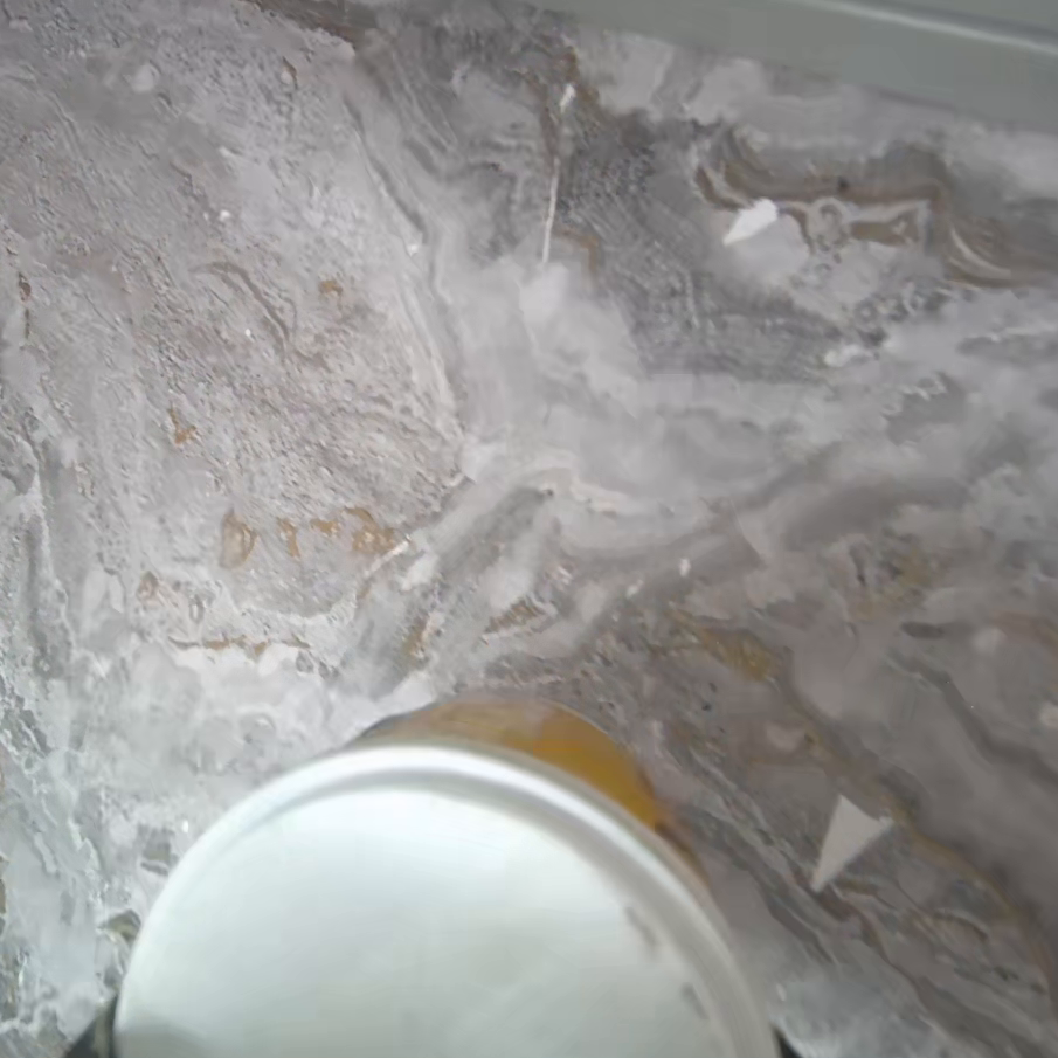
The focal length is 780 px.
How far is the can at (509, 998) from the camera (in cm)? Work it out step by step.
Physical size ≈ 6.1 cm
Endpoints: (119, 998), (759, 998)
Size in pixels = 759 - 119 = 640 px
Depth = focal length * physical size / size in pixels = 780 * 6.1 / 640 = 7.4 cm
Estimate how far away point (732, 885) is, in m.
0.166
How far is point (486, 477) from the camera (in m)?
0.203
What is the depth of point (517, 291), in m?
0.207
